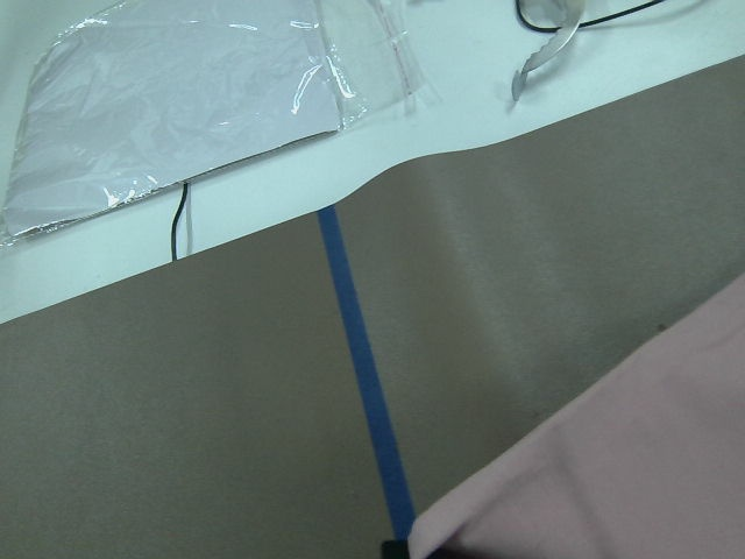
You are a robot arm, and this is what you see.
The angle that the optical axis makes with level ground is 57 deg.
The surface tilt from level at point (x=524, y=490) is 22 deg.
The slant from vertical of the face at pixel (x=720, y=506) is 83 deg.
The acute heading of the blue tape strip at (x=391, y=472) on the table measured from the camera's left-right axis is 76 deg.
